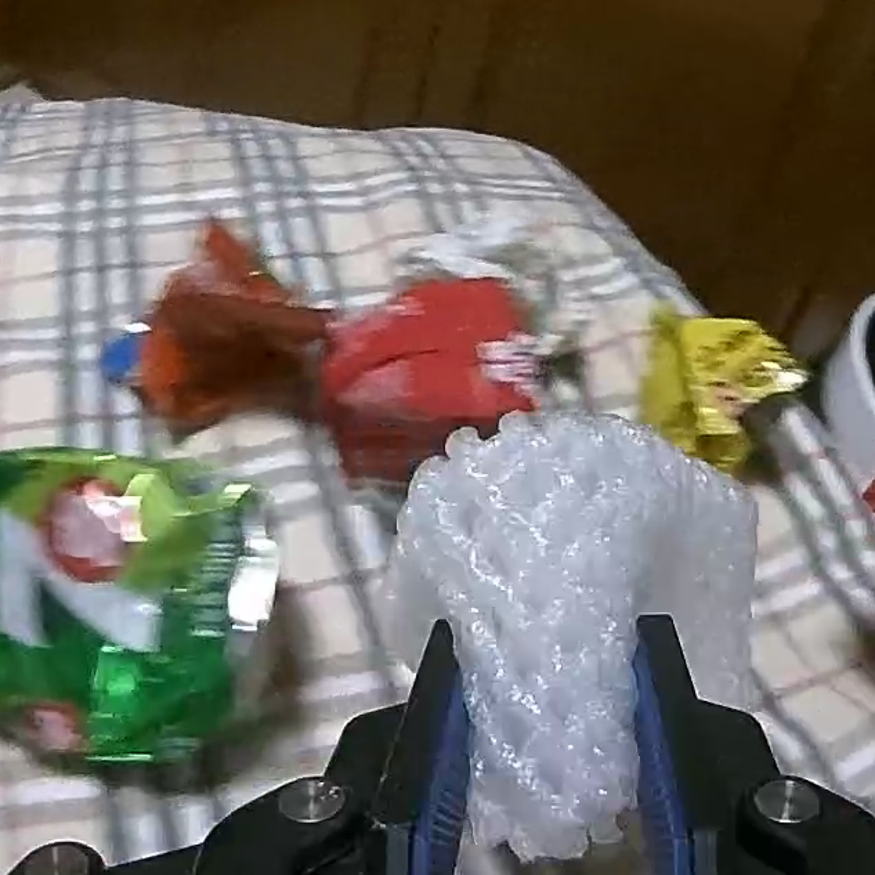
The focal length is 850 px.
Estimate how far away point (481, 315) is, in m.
0.246
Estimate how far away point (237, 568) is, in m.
0.173
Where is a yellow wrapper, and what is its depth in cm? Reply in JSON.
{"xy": [711, 369], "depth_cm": 27.9}
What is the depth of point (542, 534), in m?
0.121
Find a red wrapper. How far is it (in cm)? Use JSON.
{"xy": [434, 362], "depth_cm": 22.2}
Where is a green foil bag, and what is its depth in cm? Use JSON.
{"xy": [97, 593], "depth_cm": 16.2}
